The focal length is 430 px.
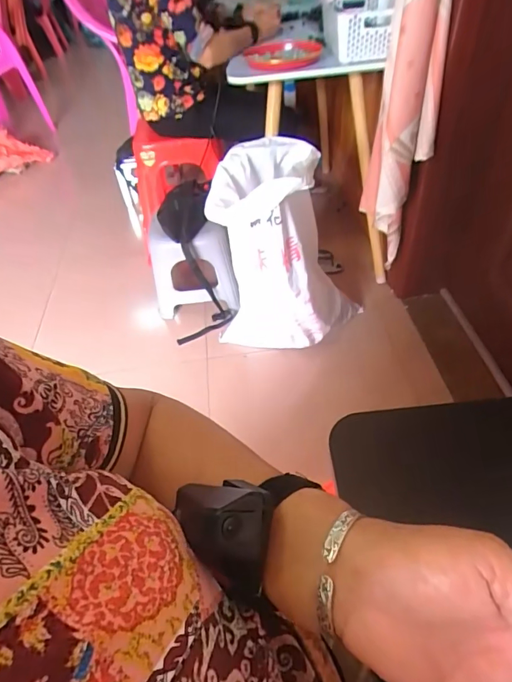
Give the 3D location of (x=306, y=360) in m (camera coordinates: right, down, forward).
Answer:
(0.176, 0.068, 1.504)

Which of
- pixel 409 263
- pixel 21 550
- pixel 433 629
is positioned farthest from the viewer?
pixel 409 263

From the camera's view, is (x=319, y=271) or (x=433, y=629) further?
(x=319, y=271)

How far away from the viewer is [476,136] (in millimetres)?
1069

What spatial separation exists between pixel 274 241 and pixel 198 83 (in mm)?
653

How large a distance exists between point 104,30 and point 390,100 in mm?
1191

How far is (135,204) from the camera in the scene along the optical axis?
7.745 feet

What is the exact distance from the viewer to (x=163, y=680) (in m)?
0.17

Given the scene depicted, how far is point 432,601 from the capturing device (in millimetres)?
195

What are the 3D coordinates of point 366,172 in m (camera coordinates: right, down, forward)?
(0.352, -0.537, 1.363)

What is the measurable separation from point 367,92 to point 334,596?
1328 millimetres

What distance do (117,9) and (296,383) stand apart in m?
1.28

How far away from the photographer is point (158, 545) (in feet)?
0.69

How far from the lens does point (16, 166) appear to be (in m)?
2.34

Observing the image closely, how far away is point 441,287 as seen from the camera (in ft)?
4.99

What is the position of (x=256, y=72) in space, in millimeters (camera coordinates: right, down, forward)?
(1, -737, 1179)

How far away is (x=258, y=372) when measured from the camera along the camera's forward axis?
1557 mm

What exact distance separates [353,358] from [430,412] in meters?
1.14

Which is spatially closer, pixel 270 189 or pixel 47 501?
pixel 47 501

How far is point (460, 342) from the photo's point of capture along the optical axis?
4.465ft

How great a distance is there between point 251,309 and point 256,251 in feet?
0.85

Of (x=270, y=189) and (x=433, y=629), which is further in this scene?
(x=270, y=189)

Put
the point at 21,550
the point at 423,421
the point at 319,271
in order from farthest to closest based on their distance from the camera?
the point at 319,271
the point at 423,421
the point at 21,550
